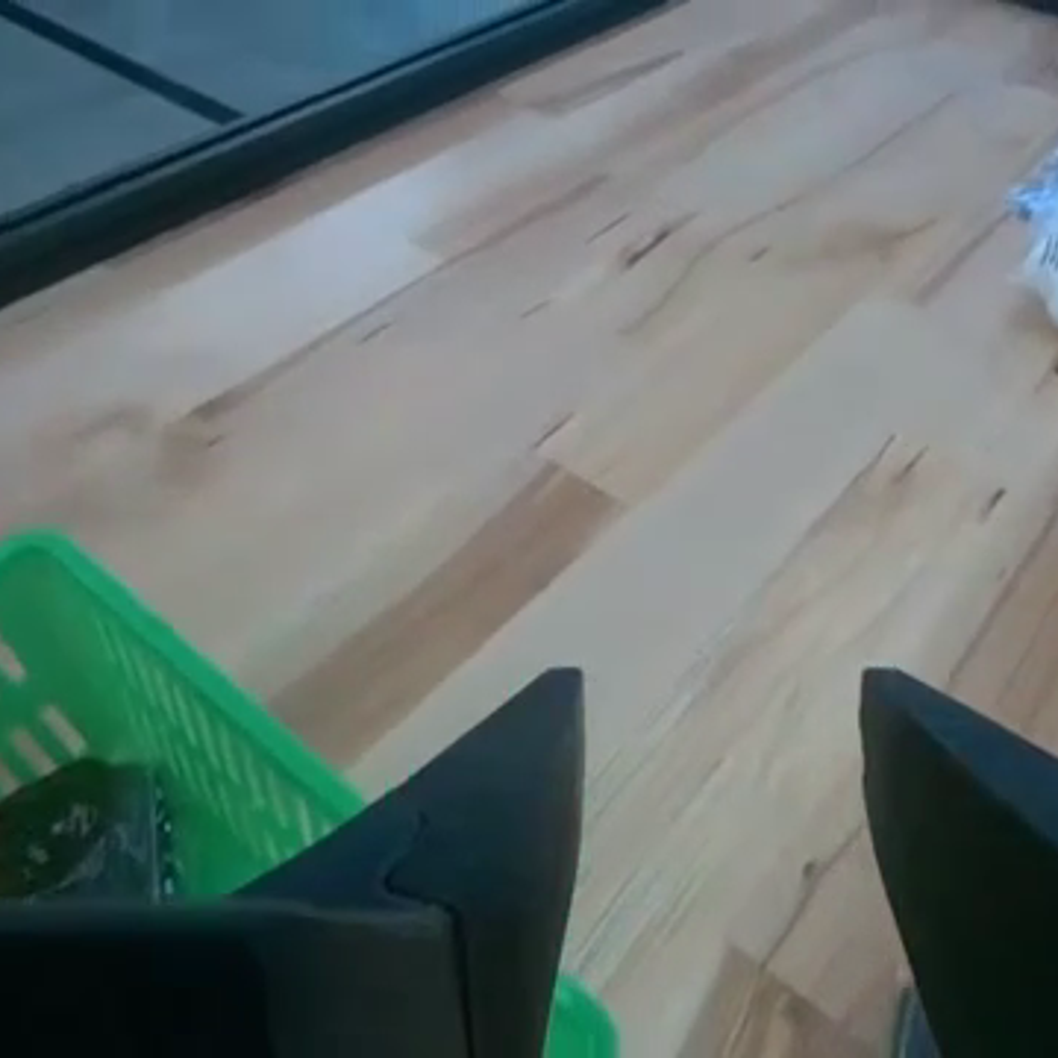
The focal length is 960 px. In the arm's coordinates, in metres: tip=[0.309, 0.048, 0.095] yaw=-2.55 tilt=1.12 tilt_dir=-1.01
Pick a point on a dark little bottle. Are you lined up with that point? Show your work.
Dark little bottle: pixel (74, 839)
Going straight down, the gripper lands at: (677, 1017)
Offset right in the picture ~ -0.123 m
Offset up in the picture ~ 0.028 m
Picture right, in the arm's axes = (cos(yaw), sin(yaw)) = (cos(-2.55), sin(-2.55)) = (-0.830, -0.558)
Picture up, in the arm's axes = (-sin(yaw), cos(yaw)) = (0.558, -0.830)
Move = offset right * picture right + offset up * picture up = -0.123 * (-0.830, -0.558) + 0.028 * (0.558, -0.830) = (0.118, 0.045) m
New position = tip + move = (0.309, 0.048) + (0.118, 0.045) = (0.427, 0.093) m
Length of the move = sqrt(0.118**2 + 0.045**2) = 0.126 m
Lined up (within 0.02 m)? 0.126 >= 0.02, so no
